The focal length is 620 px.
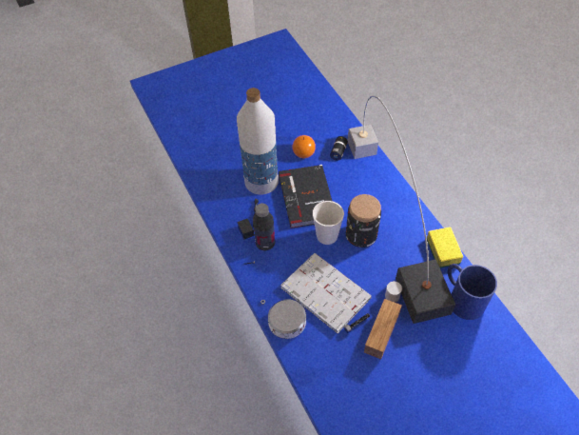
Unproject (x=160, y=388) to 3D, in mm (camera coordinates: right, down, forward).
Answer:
(-428, 566, 2032)

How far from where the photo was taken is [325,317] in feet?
4.530

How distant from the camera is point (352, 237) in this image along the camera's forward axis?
1480 millimetres

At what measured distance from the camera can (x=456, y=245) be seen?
4.796 ft

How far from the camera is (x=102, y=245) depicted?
236.9 cm

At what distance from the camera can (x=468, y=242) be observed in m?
2.340

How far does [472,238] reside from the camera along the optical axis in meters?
2.350

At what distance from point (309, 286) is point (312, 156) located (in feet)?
1.343

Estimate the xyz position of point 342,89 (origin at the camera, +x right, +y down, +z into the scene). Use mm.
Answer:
(244, -583, 2837)

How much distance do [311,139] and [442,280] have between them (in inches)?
20.63

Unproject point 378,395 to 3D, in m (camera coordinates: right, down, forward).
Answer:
(0.189, 0.377, 1.286)

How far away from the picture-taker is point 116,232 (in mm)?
2401

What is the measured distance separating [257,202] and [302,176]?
0.456ft

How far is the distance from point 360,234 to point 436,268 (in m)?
0.194

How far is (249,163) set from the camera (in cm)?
151.3

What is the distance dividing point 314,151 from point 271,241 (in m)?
0.312

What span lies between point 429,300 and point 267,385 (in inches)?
33.87

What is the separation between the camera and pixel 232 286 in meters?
2.250
